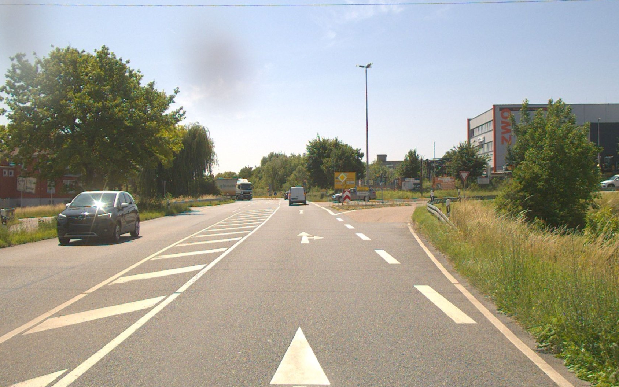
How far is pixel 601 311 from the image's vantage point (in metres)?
5.06

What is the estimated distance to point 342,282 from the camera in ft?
33.0

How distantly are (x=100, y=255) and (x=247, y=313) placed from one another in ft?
27.1

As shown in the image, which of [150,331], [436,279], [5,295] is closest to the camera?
[150,331]

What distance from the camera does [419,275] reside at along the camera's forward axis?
35.7ft

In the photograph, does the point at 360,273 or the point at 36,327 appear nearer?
the point at 36,327

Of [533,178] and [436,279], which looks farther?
[533,178]

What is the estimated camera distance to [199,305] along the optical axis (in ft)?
26.4

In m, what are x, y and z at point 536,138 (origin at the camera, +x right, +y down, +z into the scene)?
(17.06, -3.91, 43.96)

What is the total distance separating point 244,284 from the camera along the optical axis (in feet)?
32.4

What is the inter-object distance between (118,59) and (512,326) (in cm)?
4275

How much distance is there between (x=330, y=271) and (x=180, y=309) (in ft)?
13.3

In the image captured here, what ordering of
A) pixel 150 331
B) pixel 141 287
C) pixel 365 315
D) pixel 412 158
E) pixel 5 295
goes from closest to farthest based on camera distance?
pixel 150 331
pixel 365 315
pixel 5 295
pixel 141 287
pixel 412 158

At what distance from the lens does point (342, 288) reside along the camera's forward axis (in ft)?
30.4

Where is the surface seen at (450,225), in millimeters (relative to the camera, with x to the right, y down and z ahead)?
(4318, 933, 18014)

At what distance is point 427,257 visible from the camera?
13443 mm

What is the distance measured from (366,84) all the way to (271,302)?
52990 mm

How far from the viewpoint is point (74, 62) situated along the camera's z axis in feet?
139

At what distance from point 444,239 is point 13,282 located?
9835 millimetres

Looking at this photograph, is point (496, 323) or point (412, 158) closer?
point (496, 323)

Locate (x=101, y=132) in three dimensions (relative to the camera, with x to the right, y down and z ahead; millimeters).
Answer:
(-14013, -3953, 40233)

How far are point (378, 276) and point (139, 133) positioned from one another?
35.8 m

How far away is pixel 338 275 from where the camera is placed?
10.9 m
